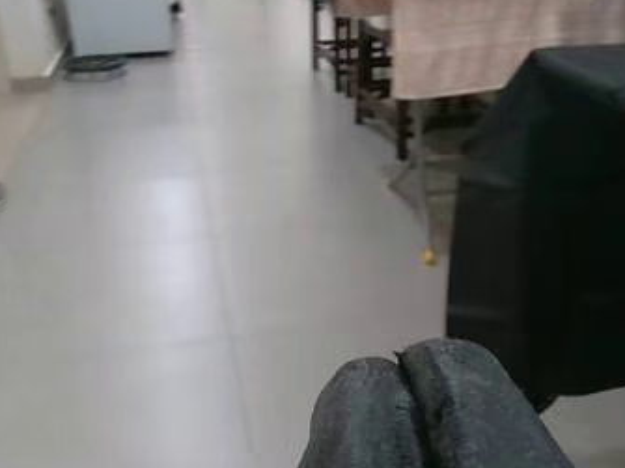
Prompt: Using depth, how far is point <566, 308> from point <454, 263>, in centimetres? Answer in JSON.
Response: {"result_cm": 14.6}

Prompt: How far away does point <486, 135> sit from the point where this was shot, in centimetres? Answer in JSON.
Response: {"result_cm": 85.2}

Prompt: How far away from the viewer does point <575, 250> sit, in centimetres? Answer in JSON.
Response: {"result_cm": 87.2}

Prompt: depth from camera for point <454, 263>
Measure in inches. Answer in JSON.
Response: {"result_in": 36.4}

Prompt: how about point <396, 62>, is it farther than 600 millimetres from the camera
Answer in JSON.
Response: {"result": true}

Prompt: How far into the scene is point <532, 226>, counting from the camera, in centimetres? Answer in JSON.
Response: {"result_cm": 85.1}

